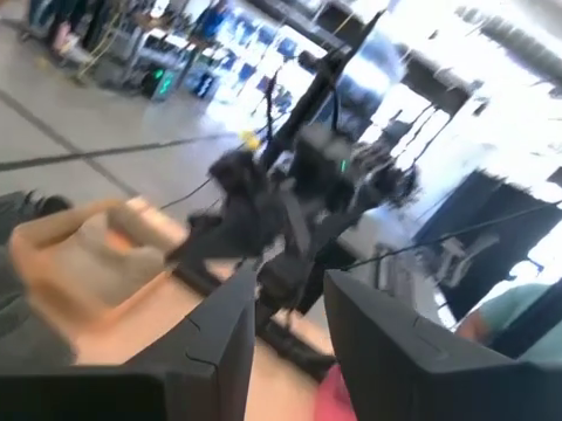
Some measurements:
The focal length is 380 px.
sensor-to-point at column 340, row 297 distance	0.1 m
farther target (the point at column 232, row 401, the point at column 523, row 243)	the point at column 523, row 243
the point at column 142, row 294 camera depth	0.6 m
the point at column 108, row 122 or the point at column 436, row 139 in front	the point at column 108, row 122
